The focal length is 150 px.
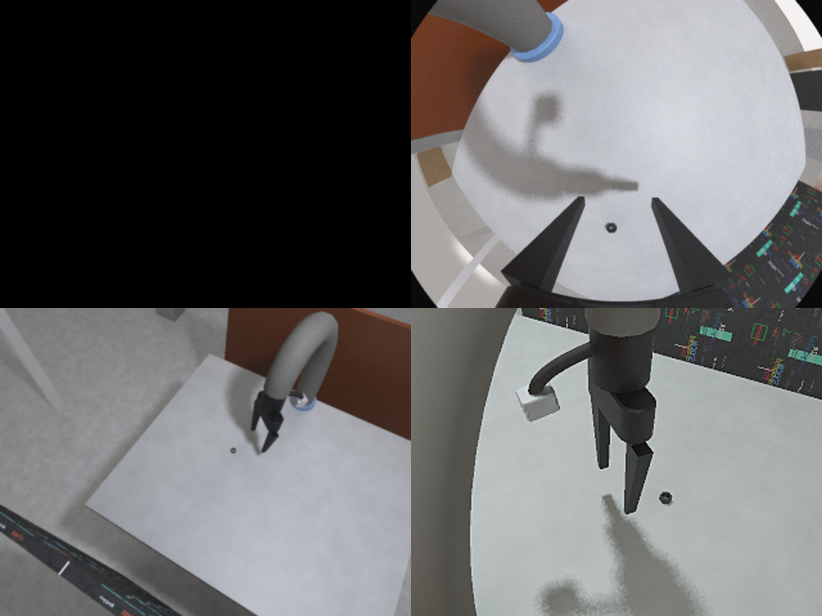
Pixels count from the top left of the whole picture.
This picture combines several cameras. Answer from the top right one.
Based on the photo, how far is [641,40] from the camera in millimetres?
162

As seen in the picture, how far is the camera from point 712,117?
7.25 inches

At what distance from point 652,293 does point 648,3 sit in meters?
0.686

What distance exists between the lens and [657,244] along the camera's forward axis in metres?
0.237

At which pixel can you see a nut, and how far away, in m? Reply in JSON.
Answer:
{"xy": [611, 230], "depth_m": 0.224}

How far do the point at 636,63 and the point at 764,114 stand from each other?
0.272 metres

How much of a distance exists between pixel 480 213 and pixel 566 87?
38.0cm

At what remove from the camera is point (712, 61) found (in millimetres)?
164

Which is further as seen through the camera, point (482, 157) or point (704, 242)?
point (704, 242)

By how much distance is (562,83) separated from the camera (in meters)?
0.178

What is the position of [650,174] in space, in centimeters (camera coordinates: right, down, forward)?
(5.0, 3.0, 20.5)

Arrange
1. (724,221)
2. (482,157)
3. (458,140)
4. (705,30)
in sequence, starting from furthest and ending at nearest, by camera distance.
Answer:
(458,140) > (724,221) > (482,157) > (705,30)

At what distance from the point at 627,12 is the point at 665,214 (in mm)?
277

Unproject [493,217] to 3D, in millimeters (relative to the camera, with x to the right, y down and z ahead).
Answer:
(-290, 149, 236)

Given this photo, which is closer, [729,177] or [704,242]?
[729,177]

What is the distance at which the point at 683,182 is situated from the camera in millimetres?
207

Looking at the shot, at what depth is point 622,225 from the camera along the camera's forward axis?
225 mm

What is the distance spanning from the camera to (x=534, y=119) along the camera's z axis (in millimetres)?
189
